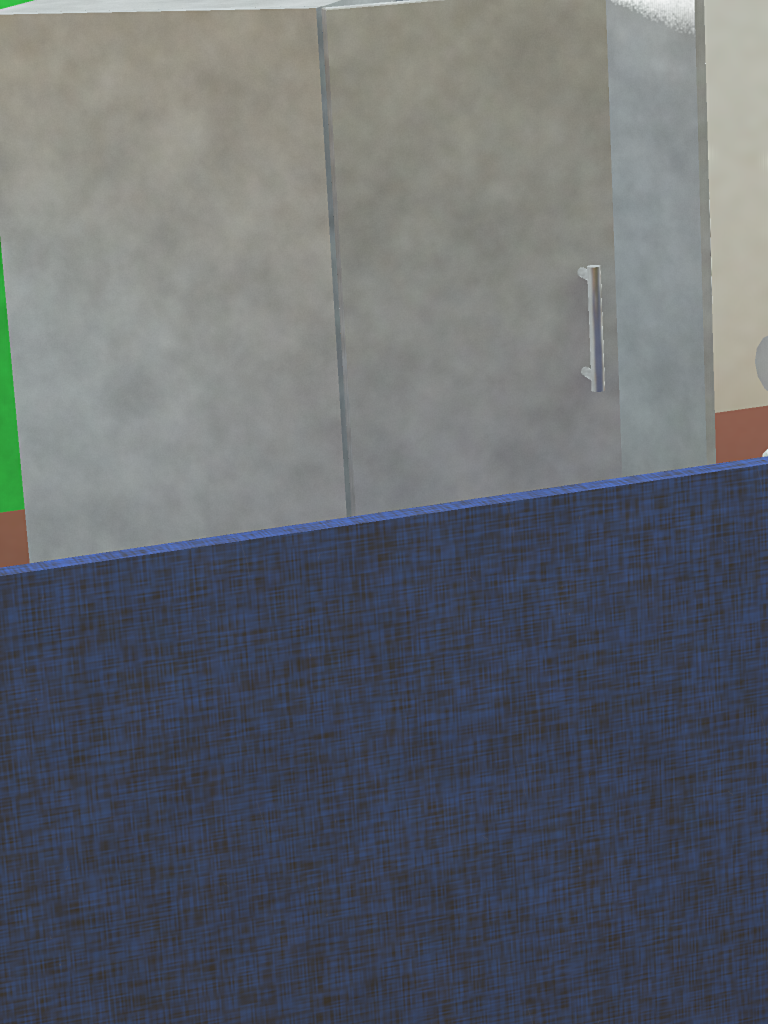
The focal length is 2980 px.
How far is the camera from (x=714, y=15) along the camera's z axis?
6.643 metres

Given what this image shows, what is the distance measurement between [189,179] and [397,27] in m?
0.211

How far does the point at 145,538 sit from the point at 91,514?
0.052 meters

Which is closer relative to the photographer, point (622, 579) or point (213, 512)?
point (622, 579)

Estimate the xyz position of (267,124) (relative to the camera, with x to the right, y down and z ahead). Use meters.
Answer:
(-0.093, -0.309, 2.380)

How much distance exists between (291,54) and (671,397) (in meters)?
0.578

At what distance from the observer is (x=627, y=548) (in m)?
2.130

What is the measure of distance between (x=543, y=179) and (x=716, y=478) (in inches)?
15.22

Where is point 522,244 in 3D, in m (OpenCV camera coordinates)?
(0.113, -0.218, 2.427)

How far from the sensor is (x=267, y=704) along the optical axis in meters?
2.067

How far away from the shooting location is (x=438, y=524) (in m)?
2.077

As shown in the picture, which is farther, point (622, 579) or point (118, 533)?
point (118, 533)

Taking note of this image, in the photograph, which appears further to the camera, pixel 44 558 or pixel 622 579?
pixel 44 558

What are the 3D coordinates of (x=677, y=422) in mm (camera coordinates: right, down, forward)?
(271, -83, 2752)

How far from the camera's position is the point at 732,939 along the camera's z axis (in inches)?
88.05

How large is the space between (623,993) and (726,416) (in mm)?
1151

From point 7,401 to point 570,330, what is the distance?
2001 millimetres

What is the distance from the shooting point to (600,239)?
8.020 ft

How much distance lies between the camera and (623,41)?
8.833 ft

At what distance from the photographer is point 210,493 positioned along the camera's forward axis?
2485 millimetres

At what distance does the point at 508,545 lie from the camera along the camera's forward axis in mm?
2099
